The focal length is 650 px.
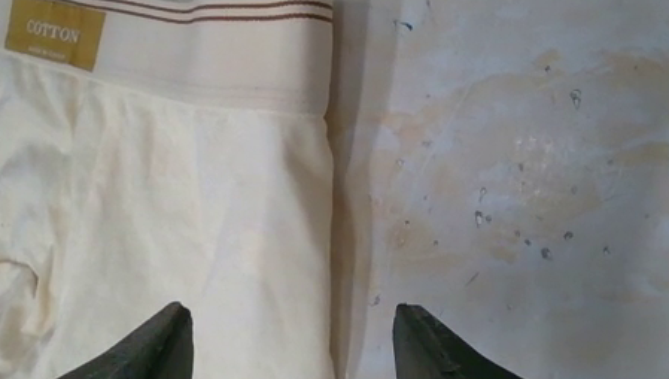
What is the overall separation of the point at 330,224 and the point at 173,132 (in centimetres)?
7.4

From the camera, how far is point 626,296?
0.17 metres

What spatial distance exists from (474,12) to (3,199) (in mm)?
218

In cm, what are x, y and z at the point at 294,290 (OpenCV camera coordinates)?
(-1.3, 3.3, 21.2)

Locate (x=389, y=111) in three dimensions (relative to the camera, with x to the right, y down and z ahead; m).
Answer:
(0.017, -0.024, 0.199)

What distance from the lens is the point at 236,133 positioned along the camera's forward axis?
20.8 cm

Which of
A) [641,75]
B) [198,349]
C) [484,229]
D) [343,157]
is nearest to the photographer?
[641,75]

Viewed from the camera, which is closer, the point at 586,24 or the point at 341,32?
the point at 586,24

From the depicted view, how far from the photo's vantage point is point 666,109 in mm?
164

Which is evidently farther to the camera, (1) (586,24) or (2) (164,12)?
(2) (164,12)

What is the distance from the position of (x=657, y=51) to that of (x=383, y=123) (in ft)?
0.25

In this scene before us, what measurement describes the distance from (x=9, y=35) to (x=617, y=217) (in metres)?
0.25

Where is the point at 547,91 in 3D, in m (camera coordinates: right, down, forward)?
(0.057, -0.026, 0.177)

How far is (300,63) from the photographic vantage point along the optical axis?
191 millimetres

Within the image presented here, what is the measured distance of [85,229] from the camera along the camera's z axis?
10.22 inches

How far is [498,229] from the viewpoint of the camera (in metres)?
0.18

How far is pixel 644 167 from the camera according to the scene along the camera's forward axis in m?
0.17

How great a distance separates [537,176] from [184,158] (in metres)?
0.12

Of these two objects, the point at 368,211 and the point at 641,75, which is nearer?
the point at 641,75

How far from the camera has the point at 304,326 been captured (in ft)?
0.70

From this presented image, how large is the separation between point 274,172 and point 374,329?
59mm

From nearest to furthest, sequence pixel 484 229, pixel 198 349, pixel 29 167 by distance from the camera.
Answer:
pixel 484 229 → pixel 198 349 → pixel 29 167

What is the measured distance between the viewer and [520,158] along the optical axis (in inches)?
7.13
